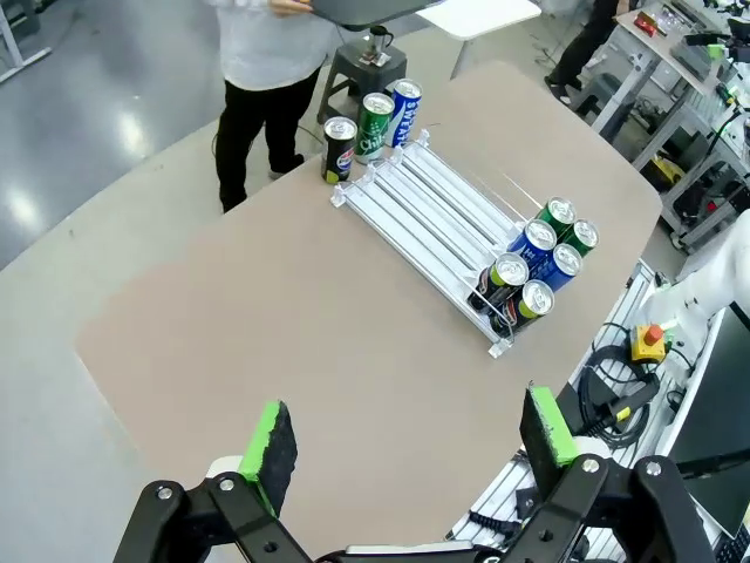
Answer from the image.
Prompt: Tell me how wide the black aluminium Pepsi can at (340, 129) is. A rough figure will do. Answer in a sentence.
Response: From the image, the width of the black aluminium Pepsi can at (340, 129) is estimated at 5 centimetres.

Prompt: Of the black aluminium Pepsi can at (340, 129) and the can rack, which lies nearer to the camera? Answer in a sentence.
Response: Checking the black aluminium Pepsi can at (340, 129) against the can rack, the one with less depth is the black aluminium Pepsi can.

